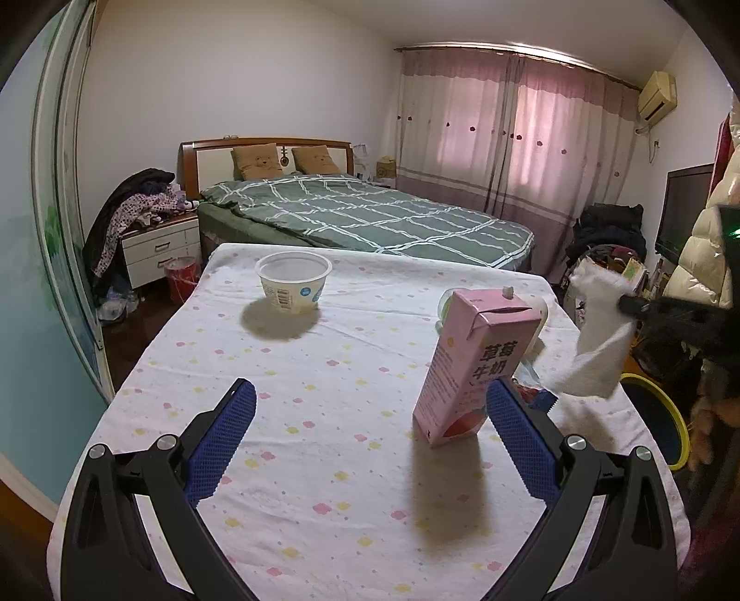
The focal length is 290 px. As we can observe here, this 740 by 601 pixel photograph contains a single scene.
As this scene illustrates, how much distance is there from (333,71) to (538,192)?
2.548 m

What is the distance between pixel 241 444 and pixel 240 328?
0.153 meters

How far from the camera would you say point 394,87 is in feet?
9.651

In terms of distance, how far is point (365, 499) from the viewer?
161mm

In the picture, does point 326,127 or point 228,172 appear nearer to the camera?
point 228,172

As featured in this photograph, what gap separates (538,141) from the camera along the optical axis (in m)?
2.223

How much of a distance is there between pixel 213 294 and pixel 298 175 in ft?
7.123

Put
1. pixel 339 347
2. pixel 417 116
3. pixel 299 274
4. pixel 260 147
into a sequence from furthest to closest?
pixel 417 116 → pixel 260 147 → pixel 299 274 → pixel 339 347

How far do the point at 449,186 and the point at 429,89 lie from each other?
51.90 inches

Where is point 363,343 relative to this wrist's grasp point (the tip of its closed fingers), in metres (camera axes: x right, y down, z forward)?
(-0.004, 0.008, 0.179)

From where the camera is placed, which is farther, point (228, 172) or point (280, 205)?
point (228, 172)

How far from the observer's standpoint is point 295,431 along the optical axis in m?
0.203

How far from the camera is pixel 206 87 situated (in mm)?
1512

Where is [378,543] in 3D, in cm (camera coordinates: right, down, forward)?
(0.7, 15.1, 13.2)

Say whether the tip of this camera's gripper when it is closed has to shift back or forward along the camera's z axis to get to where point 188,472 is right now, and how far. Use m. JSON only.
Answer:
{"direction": "back", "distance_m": 0.075}

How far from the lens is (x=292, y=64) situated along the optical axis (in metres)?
1.944

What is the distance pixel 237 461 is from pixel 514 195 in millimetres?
3248

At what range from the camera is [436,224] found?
1.625m

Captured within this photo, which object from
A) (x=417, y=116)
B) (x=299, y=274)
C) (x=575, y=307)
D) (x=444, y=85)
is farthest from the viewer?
(x=417, y=116)

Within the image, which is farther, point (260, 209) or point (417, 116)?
point (417, 116)

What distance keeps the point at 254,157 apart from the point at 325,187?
0.679m

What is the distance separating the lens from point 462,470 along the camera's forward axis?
0.184m

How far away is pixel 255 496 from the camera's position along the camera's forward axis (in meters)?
0.149

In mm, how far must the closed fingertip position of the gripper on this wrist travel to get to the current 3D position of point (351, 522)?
108

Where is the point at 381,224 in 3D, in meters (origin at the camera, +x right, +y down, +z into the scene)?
(0.079, -0.421, 1.469)

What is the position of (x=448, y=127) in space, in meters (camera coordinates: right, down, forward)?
(0.962, -2.074, 2.778)

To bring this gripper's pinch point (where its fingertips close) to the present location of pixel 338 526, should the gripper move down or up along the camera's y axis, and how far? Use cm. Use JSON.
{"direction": "down", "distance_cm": 10.8}
